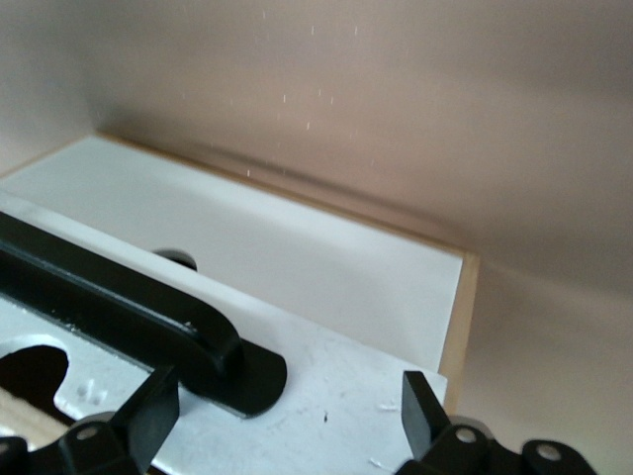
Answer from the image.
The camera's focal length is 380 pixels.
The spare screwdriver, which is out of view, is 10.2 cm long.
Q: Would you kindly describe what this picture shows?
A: A close-up wrist or gripper camera view shows a white board with light brown edges and a pale, scuffed surface with a handle on it, in front of a plain brownish background, with gripper fingers at the bottom.
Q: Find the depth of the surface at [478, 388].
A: 34.2 cm
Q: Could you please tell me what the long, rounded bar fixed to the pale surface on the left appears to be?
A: A handle
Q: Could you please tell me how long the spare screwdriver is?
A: 10.2 cm
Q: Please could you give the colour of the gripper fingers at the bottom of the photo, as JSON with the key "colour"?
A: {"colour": "black"}
